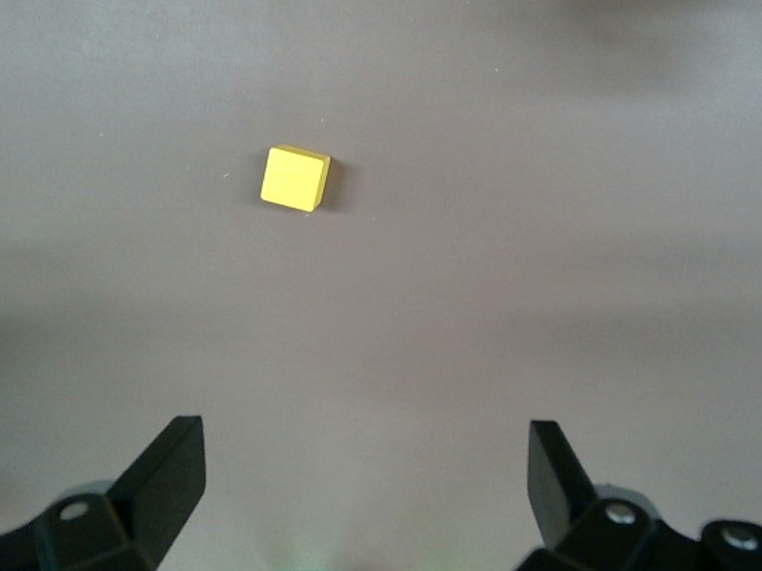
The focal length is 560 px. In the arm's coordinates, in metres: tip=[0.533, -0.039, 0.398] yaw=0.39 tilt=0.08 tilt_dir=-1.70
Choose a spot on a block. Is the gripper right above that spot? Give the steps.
Block: pixel (295, 178)
Going straight down, the gripper lands at: (409, 217)
Offset right in the image ≈ -0.102 m
Offset up in the image ≈ 0.045 m
Image right, in the arm's axes = (cos(yaw), sin(yaw)) = (cos(0.39), sin(0.39)) = (0.925, 0.380)
Image up, in the arm's axes = (-sin(yaw), cos(yaw)) = (-0.380, 0.925)
Move = offset right · image right + offset up · image up = -0.102 · (0.925, 0.380) + 0.045 · (-0.380, 0.925) = (-0.111, 0.003) m
Goal = tip + move = (0.533, -0.039) + (-0.111, 0.003) = (0.422, -0.036) m
Length of the move = √((-0.111)² + 0.003²) = 0.111 m
Lined up (within 0.02 m)? 0.111 ≥ 0.02, so no
